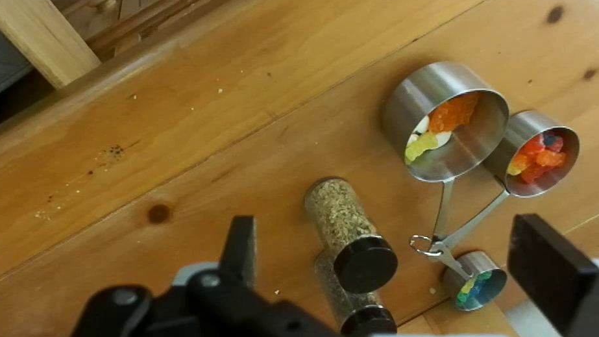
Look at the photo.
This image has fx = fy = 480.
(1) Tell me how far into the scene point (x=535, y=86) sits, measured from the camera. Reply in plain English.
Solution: Measured from the camera, point (x=535, y=86) is 0.397 m away.
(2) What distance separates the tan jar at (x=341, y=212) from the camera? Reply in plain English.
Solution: Looking through the camera, the tan jar at (x=341, y=212) is about 0.357 m away.
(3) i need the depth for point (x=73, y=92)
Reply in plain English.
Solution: Seen from the camera, point (x=73, y=92) lies at a depth of 0.312 m.
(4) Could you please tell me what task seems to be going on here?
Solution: Possibly handling jars or measuring cups
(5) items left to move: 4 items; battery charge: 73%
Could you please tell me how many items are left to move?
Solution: 4 items
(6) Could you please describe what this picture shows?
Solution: A black gripper is over a wooden surface with two black-lidded jars of seasoning and three joined metal measuring cups holding colorful candy-like pieces.
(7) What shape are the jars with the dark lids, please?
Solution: The jars are cylindrical.
